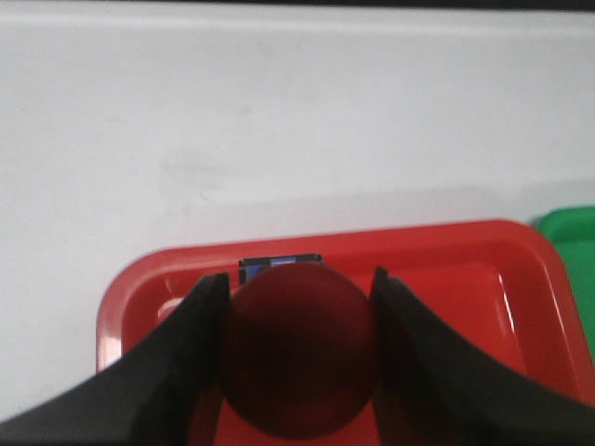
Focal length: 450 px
Operator: What's the depth to the surface at (108, 67)? Write numbers in words.
Robot: Twelve inches
Operator: Need to know how much deeper the surface at (455, 29) is than the surface at (553, 211). Write numbers in words.
Robot: Two inches
Operator: If I'm looking through this camera, how far away is the surface at (476, 225)? Write numbers in words.
Robot: Eleven inches
Operator: What's the distance to the surface at (275, 99) from the camera position? Write numbers in words.
Robot: Twelve inches
Operator: What depth does the camera see the surface at (431, 106) at? Write numbers in words.
Robot: Thirteen inches
